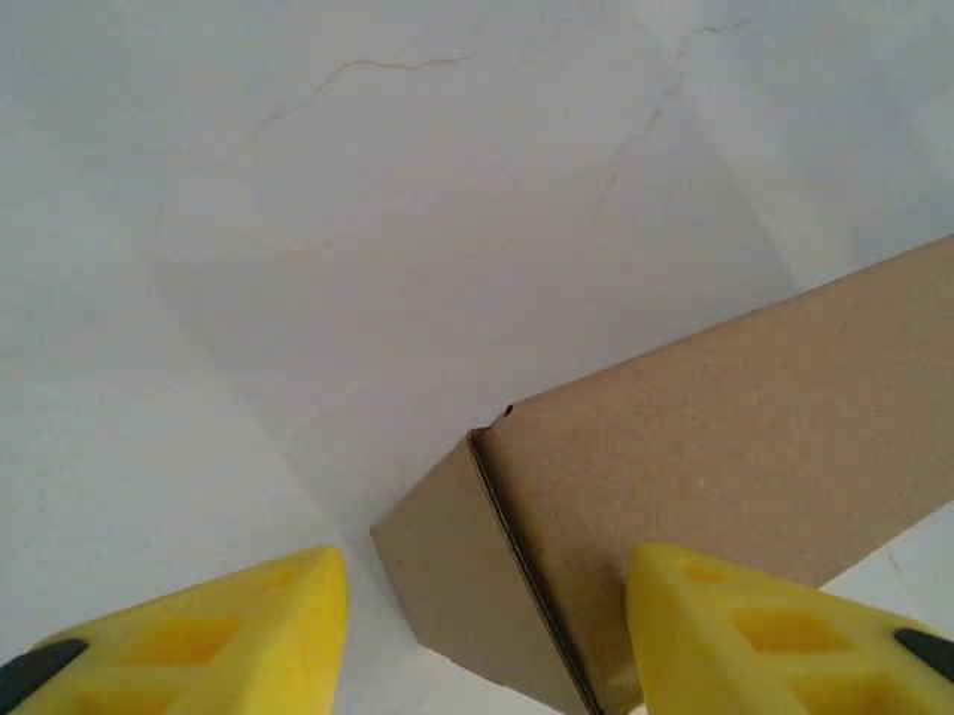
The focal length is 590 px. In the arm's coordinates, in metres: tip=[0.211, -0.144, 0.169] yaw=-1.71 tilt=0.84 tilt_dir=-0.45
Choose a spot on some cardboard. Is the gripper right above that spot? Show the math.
Cardboard: at (777, 443)
Where the gripper would land: (363, 568)
Gap right in the image ≈ 0.064 m
Gap up in the image ≈ 0.024 m
Image right, in the arm's axes = (cos(yaw), sin(yaw)) = (cos(-1.71), sin(-1.71)) = (-0.139, -0.990)
Image up, in the arm's axes = (-sin(yaw), cos(yaw)) = (0.990, -0.139)
Move = gap right · image right + gap up · image up = 0.064 · (-0.139, -0.990) + 0.024 · (0.990, -0.139) = (0.015, -0.067) m
Target = tip + move = (0.211, -0.144) + (0.015, -0.067) = (0.226, -0.211) m
Distance to move = √(0.015² + (-0.067)²) = 0.069 m
Lined up (within 0.02 m)? 0.069 ≥ 0.02, so no
